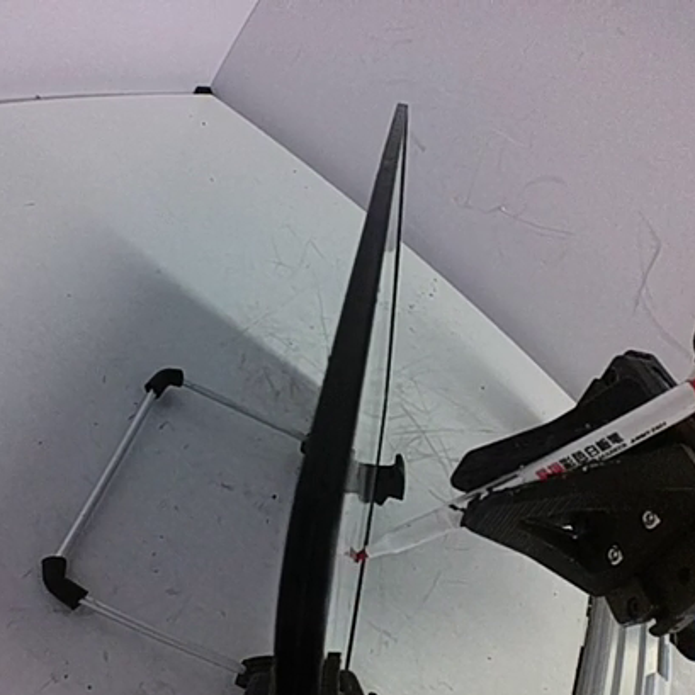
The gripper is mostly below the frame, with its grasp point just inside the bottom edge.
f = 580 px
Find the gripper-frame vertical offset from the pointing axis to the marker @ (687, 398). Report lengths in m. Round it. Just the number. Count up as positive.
0.02
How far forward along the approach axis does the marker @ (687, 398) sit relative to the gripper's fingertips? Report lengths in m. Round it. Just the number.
0.08
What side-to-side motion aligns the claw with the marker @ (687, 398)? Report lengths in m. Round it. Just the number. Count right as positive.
0.12
